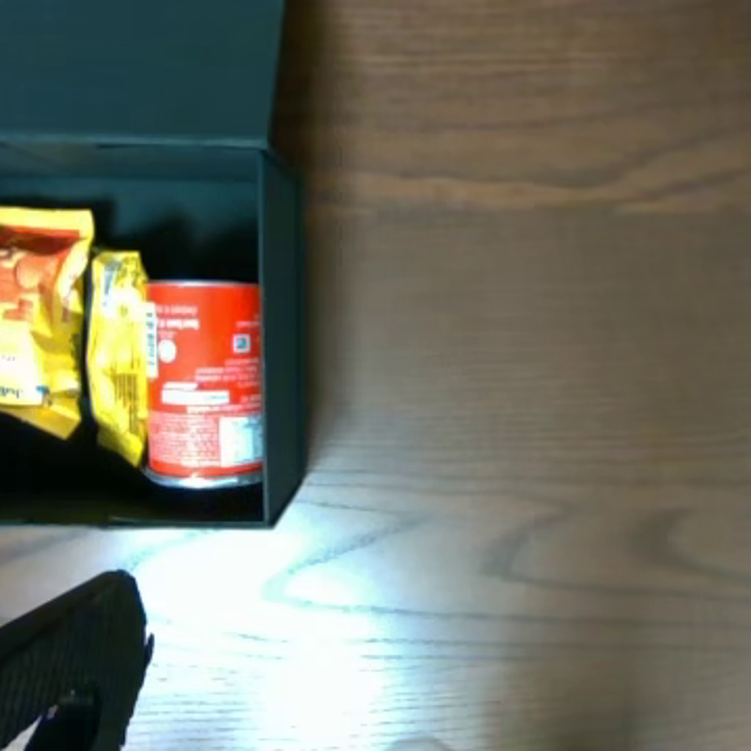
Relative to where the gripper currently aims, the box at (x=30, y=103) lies 19.3 cm left and 5.6 cm up.
